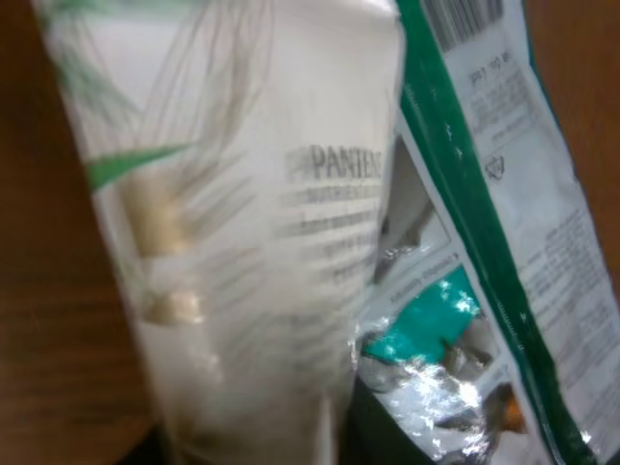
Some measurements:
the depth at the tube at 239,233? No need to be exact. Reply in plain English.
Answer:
Around 10 cm.
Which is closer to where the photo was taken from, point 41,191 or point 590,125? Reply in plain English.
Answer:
That's point 41,191.
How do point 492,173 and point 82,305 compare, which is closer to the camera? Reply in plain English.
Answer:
Point 82,305 sits closer.
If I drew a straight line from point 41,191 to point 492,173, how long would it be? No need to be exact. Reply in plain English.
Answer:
Roughly 15 cm.
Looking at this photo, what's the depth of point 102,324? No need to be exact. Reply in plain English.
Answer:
I'd say 12 cm.
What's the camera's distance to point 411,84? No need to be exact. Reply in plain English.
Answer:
Roughly 14 cm.
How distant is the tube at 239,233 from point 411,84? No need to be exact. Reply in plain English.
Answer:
My estimate is 8 cm.
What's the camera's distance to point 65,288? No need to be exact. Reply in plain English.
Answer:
Roughly 11 cm from the viewpoint.
